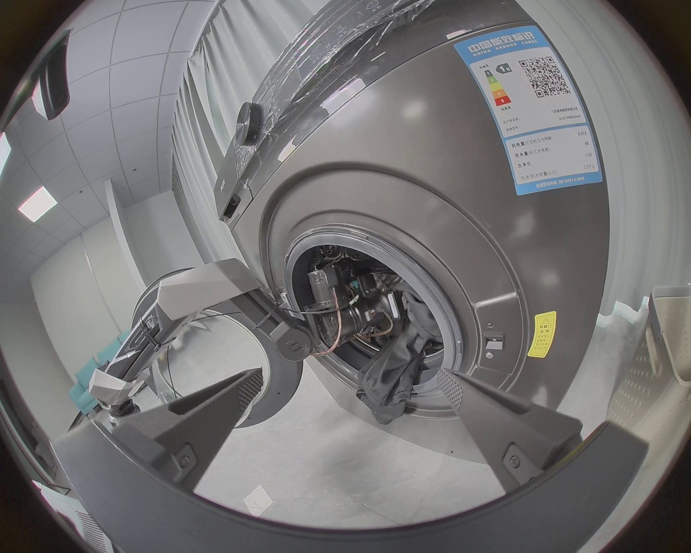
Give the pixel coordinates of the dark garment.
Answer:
(391,374)

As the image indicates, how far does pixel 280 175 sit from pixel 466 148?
0.20 metres

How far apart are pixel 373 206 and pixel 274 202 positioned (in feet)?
0.52

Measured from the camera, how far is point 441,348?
0.31 meters

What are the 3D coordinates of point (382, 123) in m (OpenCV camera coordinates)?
(0.028, -0.116, 0.116)

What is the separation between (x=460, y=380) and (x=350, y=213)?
173mm

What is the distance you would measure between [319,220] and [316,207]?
1.8 cm

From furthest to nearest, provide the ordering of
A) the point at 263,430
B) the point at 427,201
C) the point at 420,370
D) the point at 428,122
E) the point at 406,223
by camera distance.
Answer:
the point at 263,430
the point at 420,370
the point at 406,223
the point at 427,201
the point at 428,122

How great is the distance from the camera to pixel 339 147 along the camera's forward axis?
5.82 inches

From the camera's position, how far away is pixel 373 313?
305mm

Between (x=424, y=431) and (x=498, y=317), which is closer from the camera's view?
(x=498, y=317)

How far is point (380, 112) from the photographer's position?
0.11 metres

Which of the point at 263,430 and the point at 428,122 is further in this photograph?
the point at 263,430

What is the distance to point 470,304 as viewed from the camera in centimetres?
15.4

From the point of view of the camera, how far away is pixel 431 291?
17.0 centimetres

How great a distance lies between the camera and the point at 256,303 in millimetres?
253

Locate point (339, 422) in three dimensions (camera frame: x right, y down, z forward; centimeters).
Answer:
(-2.5, 54.0, 58.1)

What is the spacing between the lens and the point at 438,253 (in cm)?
15.3
